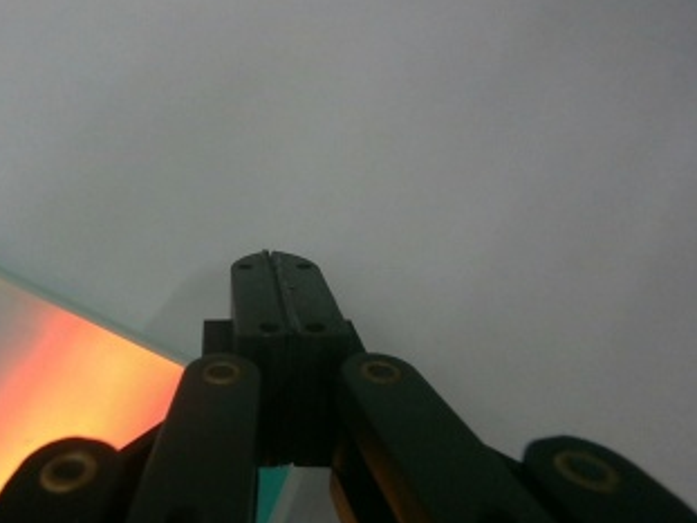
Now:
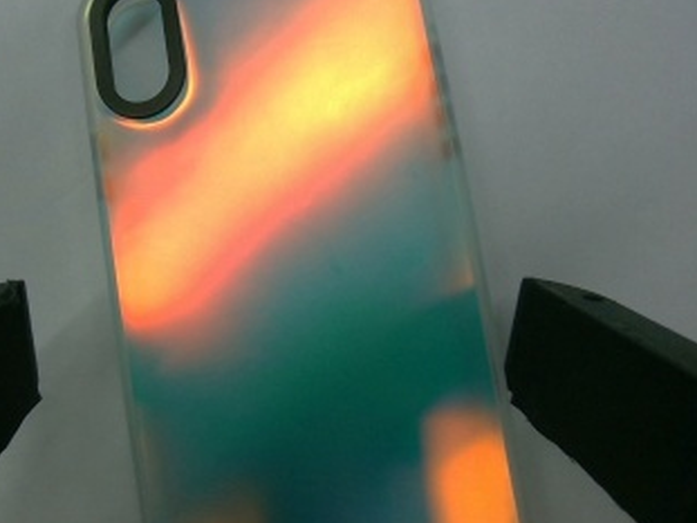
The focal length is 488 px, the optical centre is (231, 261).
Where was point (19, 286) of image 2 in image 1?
on the gripper
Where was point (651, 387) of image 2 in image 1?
on the gripper
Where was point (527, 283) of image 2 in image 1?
on the gripper
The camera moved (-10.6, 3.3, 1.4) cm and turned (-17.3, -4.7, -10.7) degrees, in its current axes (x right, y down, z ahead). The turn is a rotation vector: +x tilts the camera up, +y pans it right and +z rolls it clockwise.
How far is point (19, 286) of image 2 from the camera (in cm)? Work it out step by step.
In image 1: it moves with the camera, so can't triangulate
Depth by eye ≈ 8.5 cm
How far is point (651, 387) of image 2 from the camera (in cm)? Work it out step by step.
In image 1: it moves with the camera, so can't triangulate
Depth by eye ≈ 6.2 cm
